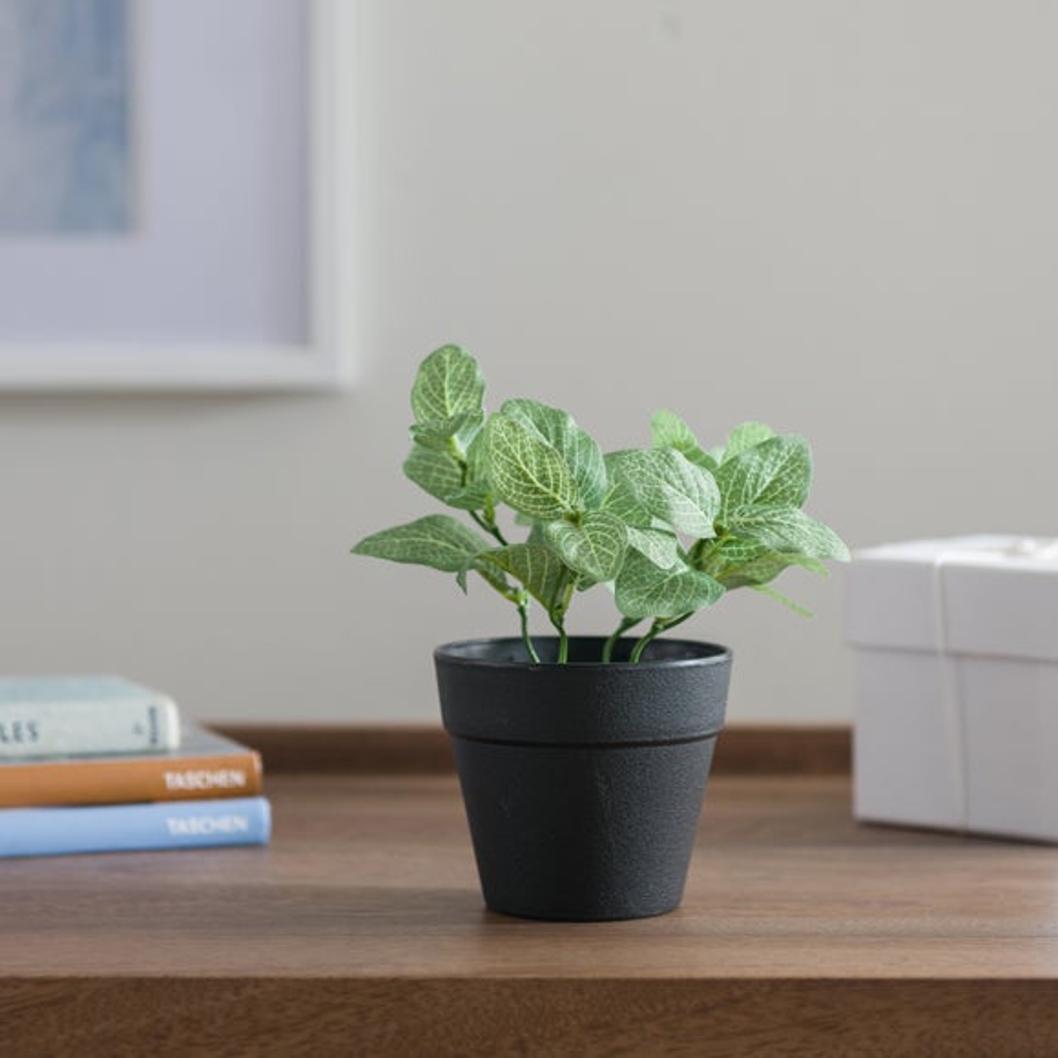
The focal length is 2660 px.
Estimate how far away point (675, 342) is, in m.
1.30
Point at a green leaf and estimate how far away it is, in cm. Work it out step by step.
Location: (425, 544)
Edge pixels: (352, 549), (487, 544)
Apparent size = √((487 - 352)² + (549 - 544)²) = 135 px
True size ≈ 4.8 cm
Depth = focal length × true size / apparent size = 2660 × 4.8 / 135 = 94.6 cm
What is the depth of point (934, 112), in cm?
130.1
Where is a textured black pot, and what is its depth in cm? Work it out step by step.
Location: (584, 768)
Edge pixels: (577, 641), (588, 918)
Apparent size = √((588 - 577)² + (918 - 641)²) = 277 px
True size ≈ 9.7 cm
Depth = focal length × true size / apparent size = 2660 × 9.7 / 277 = 93.1 cm
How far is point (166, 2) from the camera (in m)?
1.29
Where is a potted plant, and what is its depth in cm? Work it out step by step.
Location: (617, 695)
Edge pixels: (584, 920), (590, 438)
Apparent size = √((590 - 584)² + (920 - 438)²) = 482 px
True size ≈ 16.8 cm
Depth = focal length × true size / apparent size = 2660 × 16.8 / 482 = 92.7 cm
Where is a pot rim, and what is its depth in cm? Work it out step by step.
Location: (701, 657)
Edge pixels: (435, 653), (734, 653)
Apparent size = 734 - 435 = 299 px
True size ≈ 10.8 cm
Depth = focal length × true size / apparent size = 2660 × 10.8 / 299 = 96.1 cm
